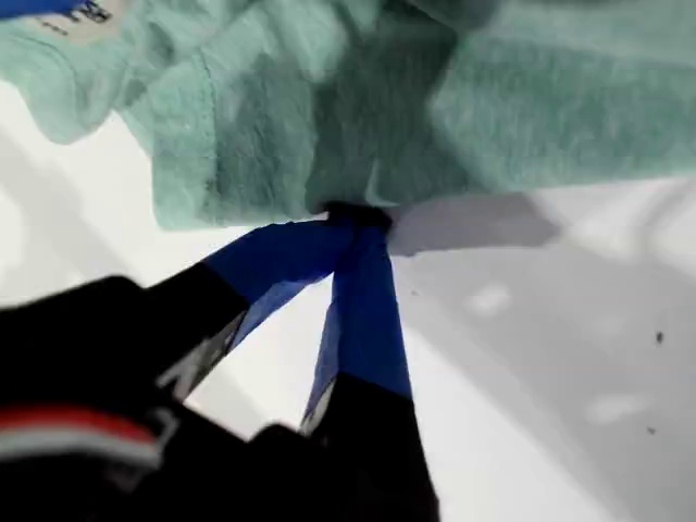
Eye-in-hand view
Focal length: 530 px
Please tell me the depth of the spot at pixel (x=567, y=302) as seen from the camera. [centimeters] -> 13.2 cm
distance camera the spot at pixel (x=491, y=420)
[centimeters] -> 16.4 cm
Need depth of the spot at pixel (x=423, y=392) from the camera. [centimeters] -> 17.2 cm
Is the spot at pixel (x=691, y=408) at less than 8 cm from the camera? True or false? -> false
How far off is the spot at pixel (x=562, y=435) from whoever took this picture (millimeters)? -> 155 mm
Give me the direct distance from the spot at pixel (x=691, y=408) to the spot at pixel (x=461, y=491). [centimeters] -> 8.8 cm
